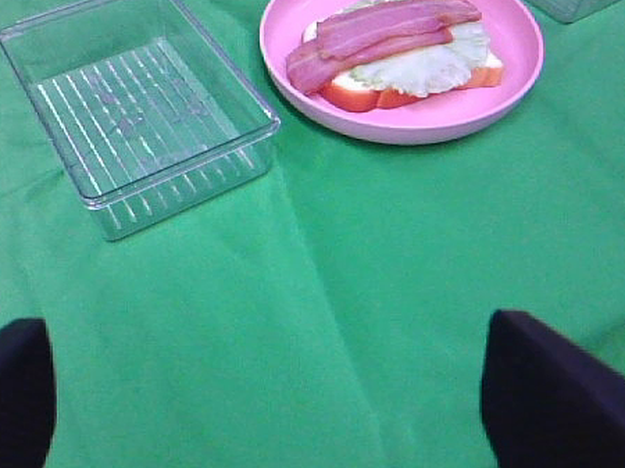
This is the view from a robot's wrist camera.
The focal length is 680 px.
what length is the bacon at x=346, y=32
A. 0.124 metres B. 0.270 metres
A
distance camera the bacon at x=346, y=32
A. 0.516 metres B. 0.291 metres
A
